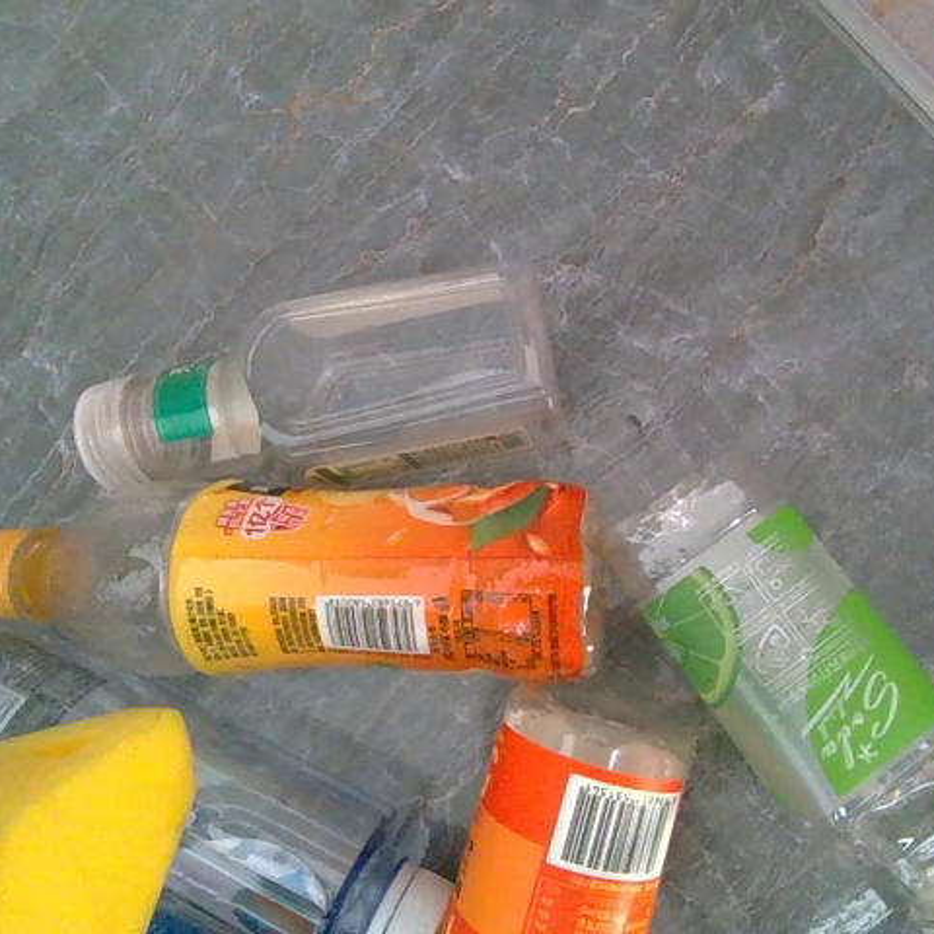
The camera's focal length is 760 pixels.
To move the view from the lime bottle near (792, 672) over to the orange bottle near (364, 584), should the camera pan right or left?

Left.

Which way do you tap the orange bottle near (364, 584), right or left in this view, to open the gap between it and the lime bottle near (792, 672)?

Left.

